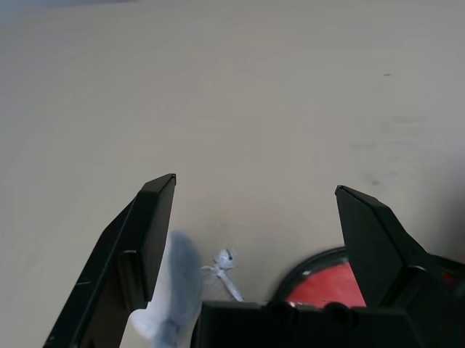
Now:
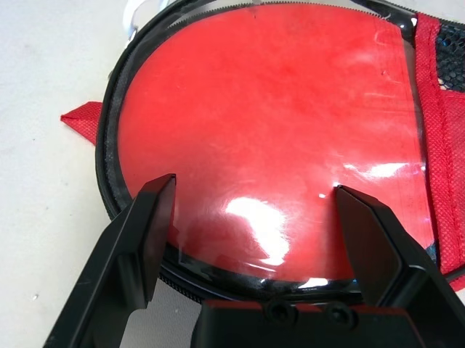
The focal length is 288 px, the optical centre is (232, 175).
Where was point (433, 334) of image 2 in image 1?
on the gripper
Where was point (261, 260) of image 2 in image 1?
out of view
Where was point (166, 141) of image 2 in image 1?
out of view
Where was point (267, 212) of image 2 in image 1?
out of view
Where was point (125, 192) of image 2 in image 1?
out of view
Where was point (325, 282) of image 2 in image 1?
out of view
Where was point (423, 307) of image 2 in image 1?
on the gripper
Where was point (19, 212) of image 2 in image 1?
out of view
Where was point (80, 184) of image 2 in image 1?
out of view
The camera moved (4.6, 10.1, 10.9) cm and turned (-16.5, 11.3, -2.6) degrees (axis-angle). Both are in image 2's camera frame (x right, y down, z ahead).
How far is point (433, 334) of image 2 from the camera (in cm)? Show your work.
Same point in image 1: it moves with the camera, so can't triangulate
Depth ≈ 7.2 cm
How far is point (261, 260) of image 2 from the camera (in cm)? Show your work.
Same point in image 1: out of view, so can't triangulate
Depth ≈ 12.0 cm
